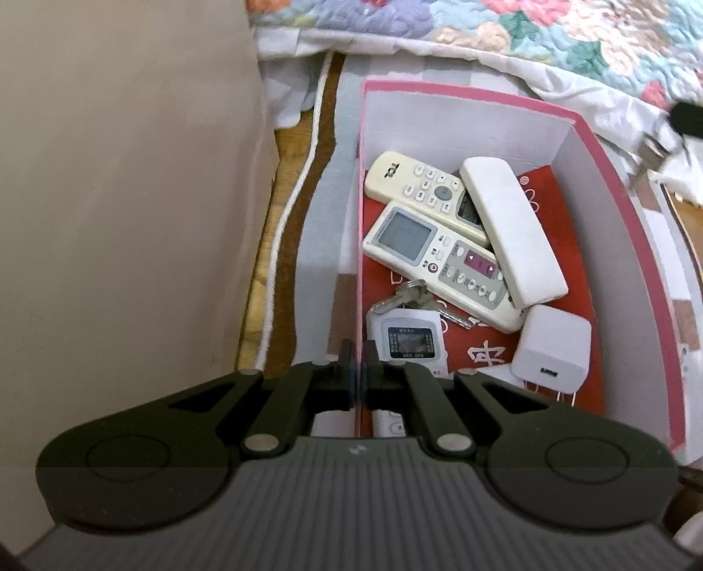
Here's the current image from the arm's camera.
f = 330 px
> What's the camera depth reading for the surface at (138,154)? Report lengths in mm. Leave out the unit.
112
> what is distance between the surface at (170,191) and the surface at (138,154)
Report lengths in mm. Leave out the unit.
32
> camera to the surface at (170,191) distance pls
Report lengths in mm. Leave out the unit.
142
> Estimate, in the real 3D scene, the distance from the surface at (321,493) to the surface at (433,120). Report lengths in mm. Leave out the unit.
277
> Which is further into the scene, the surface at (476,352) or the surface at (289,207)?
surface at (289,207)
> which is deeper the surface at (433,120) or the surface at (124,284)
surface at (433,120)
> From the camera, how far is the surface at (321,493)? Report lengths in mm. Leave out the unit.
46
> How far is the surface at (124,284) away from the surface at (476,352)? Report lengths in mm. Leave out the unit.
228
